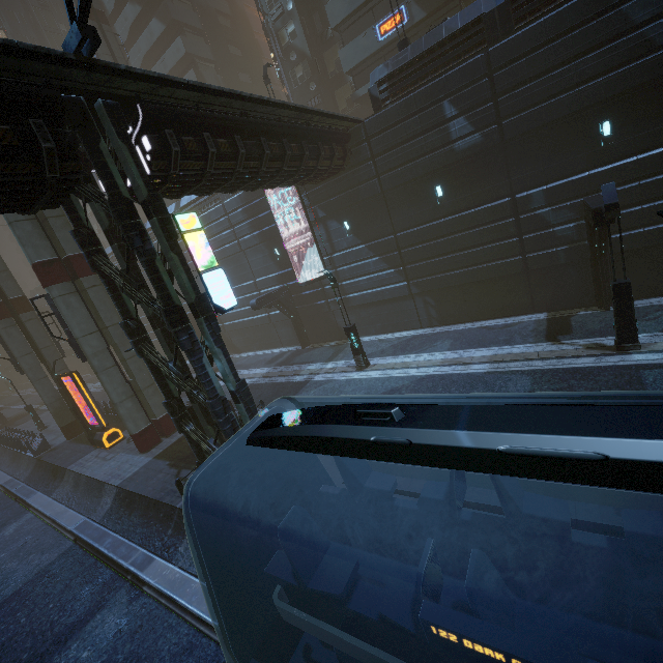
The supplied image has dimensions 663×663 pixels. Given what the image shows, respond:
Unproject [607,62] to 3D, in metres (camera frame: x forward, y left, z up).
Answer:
(12.25, -10.20, 9.93)

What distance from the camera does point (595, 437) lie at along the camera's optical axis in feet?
6.90

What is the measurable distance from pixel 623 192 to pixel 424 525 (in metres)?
16.3

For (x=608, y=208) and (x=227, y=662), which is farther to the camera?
(x=608, y=208)

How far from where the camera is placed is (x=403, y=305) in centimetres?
2053

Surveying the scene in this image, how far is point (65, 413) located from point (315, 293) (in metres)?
19.3

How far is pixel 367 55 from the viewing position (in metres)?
24.3

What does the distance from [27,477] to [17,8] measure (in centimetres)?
6496

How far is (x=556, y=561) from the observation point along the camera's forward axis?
331 centimetres

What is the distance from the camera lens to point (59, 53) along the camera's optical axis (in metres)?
6.60

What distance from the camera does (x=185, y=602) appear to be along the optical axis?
8.55 meters

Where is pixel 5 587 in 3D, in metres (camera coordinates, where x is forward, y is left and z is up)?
(12.63, 12.42, -9.77)

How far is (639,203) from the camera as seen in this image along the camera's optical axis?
13469 millimetres

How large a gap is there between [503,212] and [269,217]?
14388 mm

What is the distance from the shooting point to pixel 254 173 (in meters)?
12.9

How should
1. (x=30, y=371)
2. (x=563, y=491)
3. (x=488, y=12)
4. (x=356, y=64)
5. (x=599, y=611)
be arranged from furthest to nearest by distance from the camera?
(x=356, y=64) > (x=30, y=371) > (x=488, y=12) > (x=563, y=491) > (x=599, y=611)

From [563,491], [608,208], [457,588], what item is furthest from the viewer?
[608,208]

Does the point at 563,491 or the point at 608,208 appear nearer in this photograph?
the point at 563,491

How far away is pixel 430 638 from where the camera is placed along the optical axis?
2.19 m

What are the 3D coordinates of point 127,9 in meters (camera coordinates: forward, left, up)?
(35.47, 21.78, 34.42)

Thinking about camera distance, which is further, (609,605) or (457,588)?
(457,588)

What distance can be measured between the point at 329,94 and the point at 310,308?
20095 mm

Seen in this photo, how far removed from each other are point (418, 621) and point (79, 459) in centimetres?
2339
